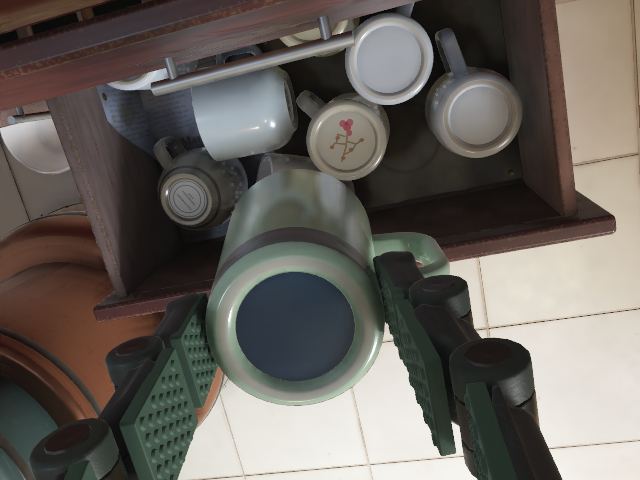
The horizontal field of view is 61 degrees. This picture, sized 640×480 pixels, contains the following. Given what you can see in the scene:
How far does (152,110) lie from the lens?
0.60 m

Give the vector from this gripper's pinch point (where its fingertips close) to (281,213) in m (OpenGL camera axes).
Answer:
(-0.006, 0.038, -0.023)

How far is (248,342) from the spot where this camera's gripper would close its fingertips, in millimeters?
16

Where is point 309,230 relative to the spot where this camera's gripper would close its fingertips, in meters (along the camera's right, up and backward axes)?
(0.004, 0.032, -0.005)

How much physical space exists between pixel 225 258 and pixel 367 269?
0.05 metres

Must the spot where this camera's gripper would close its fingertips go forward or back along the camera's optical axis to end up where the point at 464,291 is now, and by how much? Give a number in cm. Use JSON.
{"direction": "back", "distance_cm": 2.6}

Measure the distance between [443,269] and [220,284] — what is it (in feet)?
0.28

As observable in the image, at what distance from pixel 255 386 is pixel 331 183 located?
4.11 inches

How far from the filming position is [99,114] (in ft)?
1.72

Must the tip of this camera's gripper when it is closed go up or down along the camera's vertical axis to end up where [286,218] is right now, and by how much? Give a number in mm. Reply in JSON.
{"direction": "up", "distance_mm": 36}

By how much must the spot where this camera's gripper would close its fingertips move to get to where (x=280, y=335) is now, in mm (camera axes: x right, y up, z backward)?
(-5, -1, -3)

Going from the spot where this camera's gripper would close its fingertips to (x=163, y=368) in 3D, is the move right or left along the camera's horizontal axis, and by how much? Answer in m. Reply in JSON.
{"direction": "left", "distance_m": 0.032}

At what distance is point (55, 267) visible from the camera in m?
0.93

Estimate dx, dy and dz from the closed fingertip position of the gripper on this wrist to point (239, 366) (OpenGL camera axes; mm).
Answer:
(-18, -11, -3)

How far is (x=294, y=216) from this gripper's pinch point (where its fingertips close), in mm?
41

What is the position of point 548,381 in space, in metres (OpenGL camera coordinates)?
(0.468, -0.290, -1.118)

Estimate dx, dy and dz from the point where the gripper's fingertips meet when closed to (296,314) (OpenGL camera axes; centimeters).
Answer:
(0.0, 0.5, -0.1)

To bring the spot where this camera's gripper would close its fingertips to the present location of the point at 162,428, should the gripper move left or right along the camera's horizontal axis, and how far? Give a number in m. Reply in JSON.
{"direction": "left", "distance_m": 0.029}

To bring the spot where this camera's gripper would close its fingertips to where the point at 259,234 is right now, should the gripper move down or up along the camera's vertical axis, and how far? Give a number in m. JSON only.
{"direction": "up", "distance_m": 0.030}

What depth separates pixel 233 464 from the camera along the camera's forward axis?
1286 millimetres
